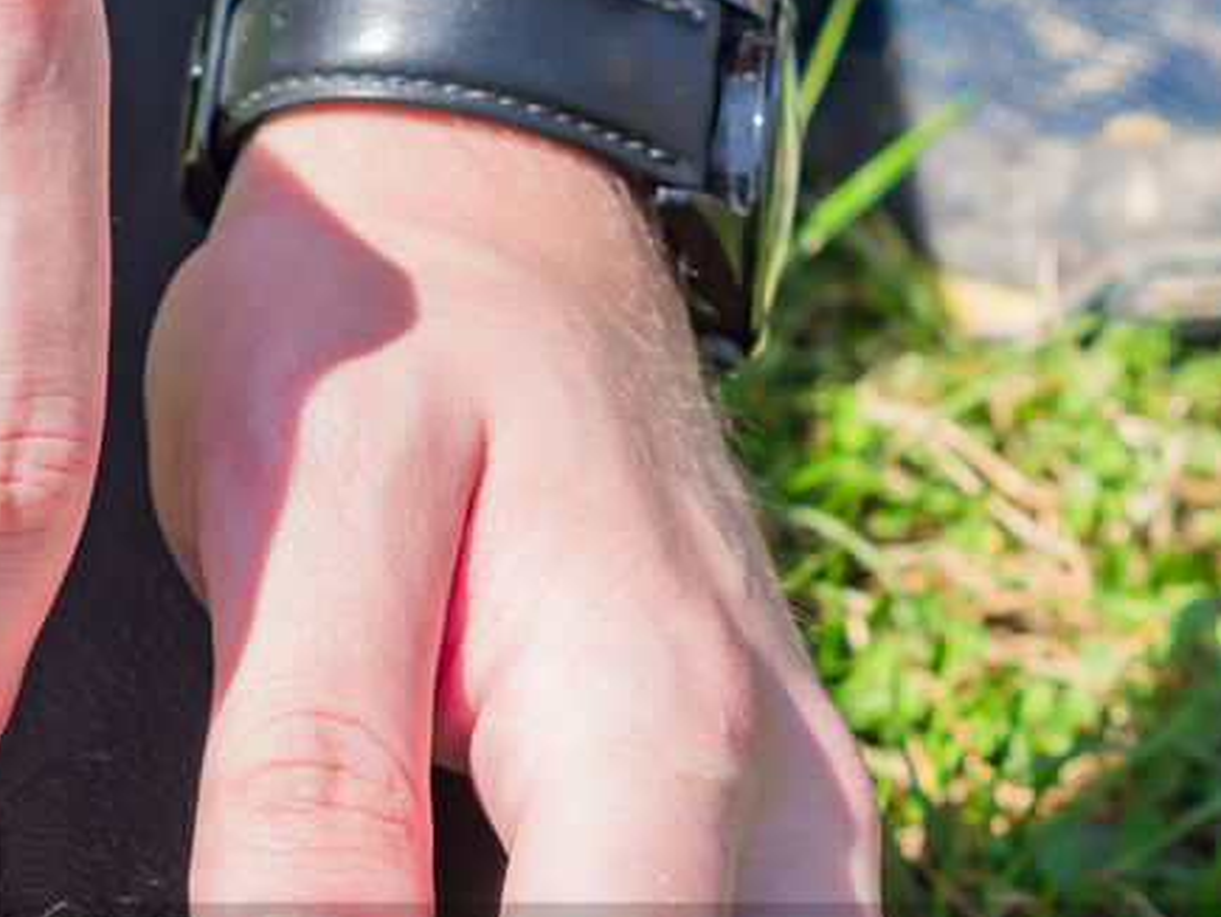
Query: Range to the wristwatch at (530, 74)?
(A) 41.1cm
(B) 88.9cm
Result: (A)
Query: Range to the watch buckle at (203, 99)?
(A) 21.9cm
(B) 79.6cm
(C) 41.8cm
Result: (C)
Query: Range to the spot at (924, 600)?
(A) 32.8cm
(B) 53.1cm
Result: (B)
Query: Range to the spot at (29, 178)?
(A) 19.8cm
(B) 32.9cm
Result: (B)
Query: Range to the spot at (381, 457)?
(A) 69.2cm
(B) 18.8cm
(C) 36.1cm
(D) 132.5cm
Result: (C)
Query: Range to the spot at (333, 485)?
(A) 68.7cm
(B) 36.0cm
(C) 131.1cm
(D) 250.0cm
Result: (B)
